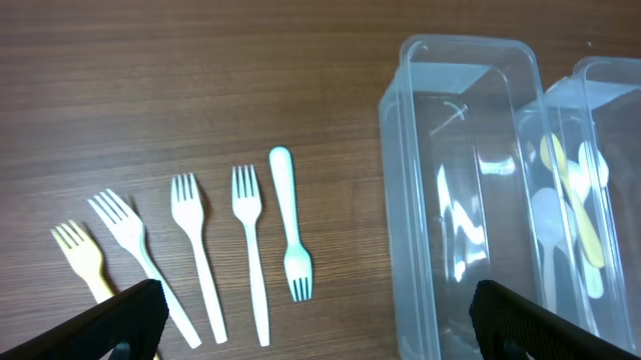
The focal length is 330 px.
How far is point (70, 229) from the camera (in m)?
0.308
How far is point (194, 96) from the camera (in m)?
0.352
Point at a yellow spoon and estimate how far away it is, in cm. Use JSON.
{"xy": [591, 241], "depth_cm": 37.3}
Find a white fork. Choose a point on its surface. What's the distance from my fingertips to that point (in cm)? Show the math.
Where the fingertips would meet: at (317, 296), depth ≈ 9.5 cm
White fork: at (245, 195), depth ≈ 33.0 cm
Ahead = object depth - fingertip depth = 33.0 - 9.5 = 23.5 cm
Right of the fingertips ≈ -7.5 cm
Down from the fingertips ≈ -1.9 cm
Distance = √(ahead² + right² + down²) = √(23.5² + (-7.5)² + (-1.9)²) = 24.7 cm
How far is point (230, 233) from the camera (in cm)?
32.8
